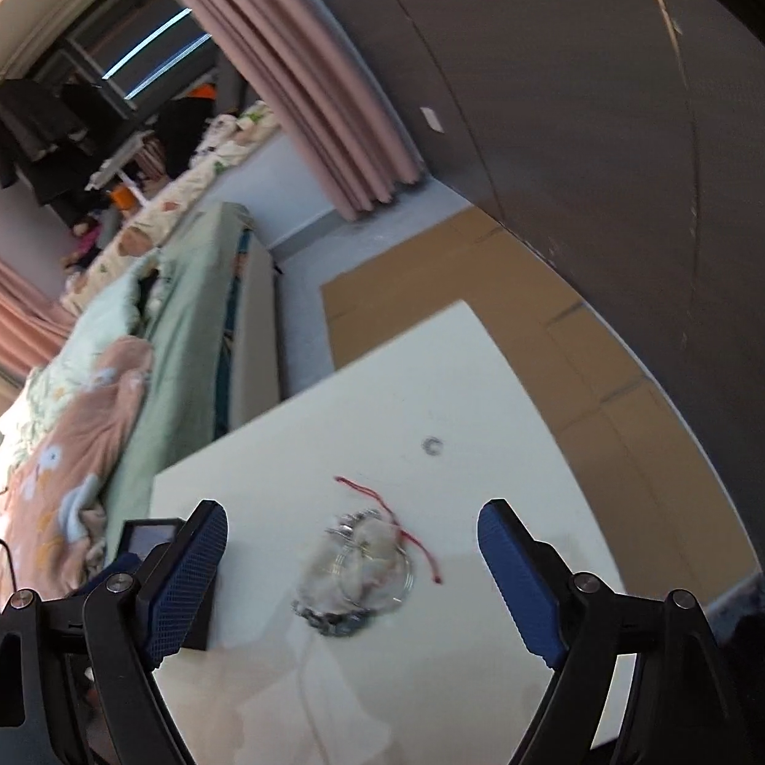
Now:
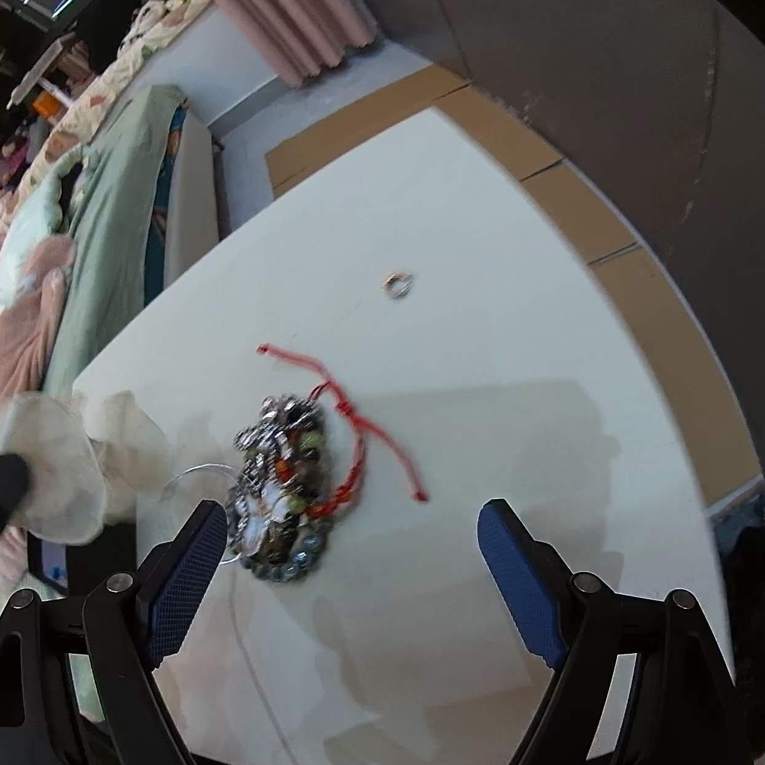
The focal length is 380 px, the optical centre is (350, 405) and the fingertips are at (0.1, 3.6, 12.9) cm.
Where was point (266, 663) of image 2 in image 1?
[318, 700]
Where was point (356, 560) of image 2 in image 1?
[395, 626]
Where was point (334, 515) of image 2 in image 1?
[382, 595]
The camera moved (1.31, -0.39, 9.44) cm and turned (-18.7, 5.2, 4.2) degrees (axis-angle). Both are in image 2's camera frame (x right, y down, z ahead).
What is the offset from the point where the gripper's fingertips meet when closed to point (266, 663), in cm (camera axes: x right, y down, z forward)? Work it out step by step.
In image 1: (318, 700)
Lens distortion: too large to triangulate
Estimated depth ≈ 16.1 cm
Right of the camera ≈ -4.3 cm
Down from the camera ≈ 13.5 cm
From the fingertips = (right, down, depth) - fingertips = (-4.3, 13.5, 16.1) - (0.1, 3.6, 12.9) = (-4.4, 9.9, 3.2) cm
Would closing now pinch that exact spot? no
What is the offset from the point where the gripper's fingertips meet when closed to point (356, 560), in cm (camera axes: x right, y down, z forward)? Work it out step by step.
In image 1: (395, 626)
Lens distortion: too large to triangulate
Estimated depth ≈ 15.5 cm
Right of the camera ≈ 0.3 cm
Down from the camera ≈ 6.7 cm
From the fingertips = (right, down, depth) - fingertips = (0.3, 6.7, 15.5) - (0.1, 3.6, 12.9) = (0.2, 3.1, 2.6) cm
Would closing now pinch that exact spot? no
